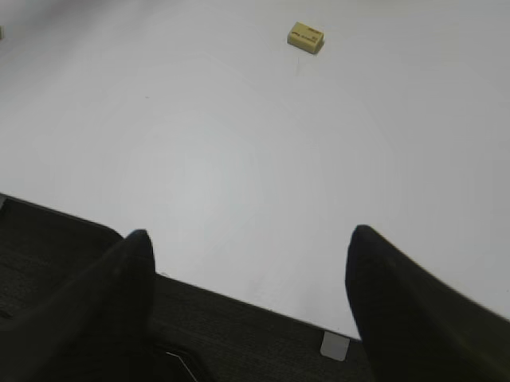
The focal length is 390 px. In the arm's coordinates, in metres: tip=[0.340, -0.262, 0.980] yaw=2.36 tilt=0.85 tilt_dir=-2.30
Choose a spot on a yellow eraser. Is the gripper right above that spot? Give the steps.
Yellow eraser: pixel (304, 36)
Going straight down, the gripper lands at: (261, 313)
Gap right in the picture: about 0.048 m
Gap up in the picture: about 0.264 m
Picture right, in the arm's axes = (cos(yaw), sin(yaw)) = (cos(2.36), sin(2.36)) = (-0.710, 0.704)
Picture up, in the arm's axes = (-sin(yaw), cos(yaw)) = (-0.704, -0.710)
Move = gap right * picture right + gap up * picture up = 0.048 * (-0.710, 0.704) + 0.264 * (-0.704, -0.710) = (-0.220, -0.154) m
Target = tip + move = (0.340, -0.262) + (-0.220, -0.154) = (0.120, -0.416) m
Length of the move = sqrt((-0.220)^2 + (-0.154)^2) = 0.269 m
Lined up (within 0.02 m)? 0.269 >= 0.02, so no
